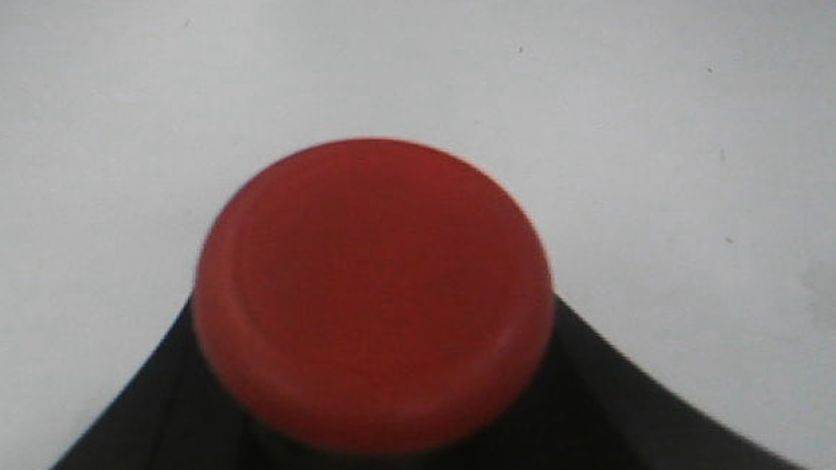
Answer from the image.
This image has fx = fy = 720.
Determine whether the red button @ (375, 297) is wider than 0.07 meters. Yes or no?
no

